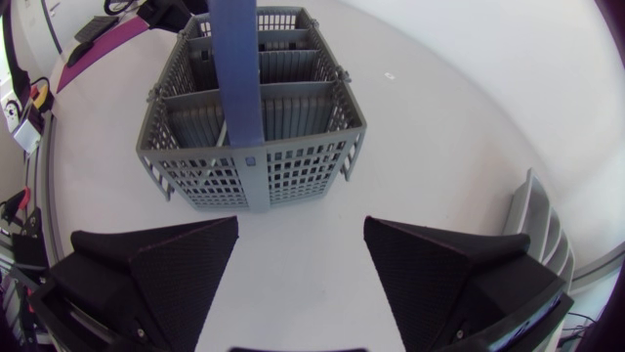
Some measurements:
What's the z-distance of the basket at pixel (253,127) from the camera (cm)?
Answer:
10.9 centimetres
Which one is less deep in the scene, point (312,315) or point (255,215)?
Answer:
Point (312,315)
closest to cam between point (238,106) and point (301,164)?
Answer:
Point (238,106)
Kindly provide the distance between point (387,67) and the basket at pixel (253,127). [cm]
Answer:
38.3 centimetres
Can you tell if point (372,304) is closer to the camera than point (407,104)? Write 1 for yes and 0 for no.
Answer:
1
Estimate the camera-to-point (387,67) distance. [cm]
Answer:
39.1 centimetres
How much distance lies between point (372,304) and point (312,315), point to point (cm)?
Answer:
6.1 centimetres
